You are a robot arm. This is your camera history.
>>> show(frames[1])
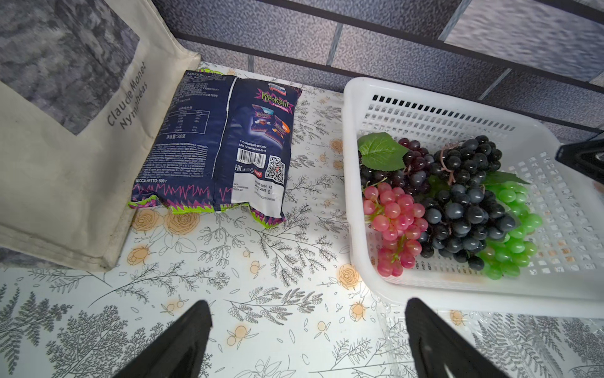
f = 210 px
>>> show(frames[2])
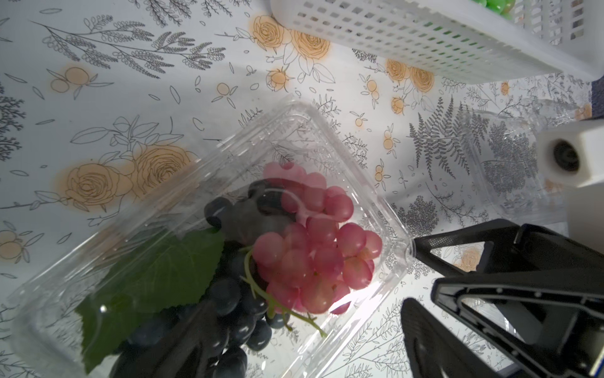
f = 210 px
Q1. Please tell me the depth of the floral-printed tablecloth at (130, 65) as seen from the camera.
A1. 5.9 inches

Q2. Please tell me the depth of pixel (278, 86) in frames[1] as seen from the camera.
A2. 13.1 inches

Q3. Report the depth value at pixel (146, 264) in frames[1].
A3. 9.3 inches

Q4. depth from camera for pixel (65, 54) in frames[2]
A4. 5.4 inches

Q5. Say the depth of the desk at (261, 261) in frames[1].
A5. 10.3 inches

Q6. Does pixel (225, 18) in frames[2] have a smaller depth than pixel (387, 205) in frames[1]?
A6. Yes

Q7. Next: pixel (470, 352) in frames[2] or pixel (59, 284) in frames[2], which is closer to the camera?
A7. Pixel (470, 352) in frames[2]

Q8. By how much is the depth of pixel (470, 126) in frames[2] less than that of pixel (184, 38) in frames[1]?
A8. 3.0 inches

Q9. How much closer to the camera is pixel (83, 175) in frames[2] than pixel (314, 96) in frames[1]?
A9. 10.7 inches

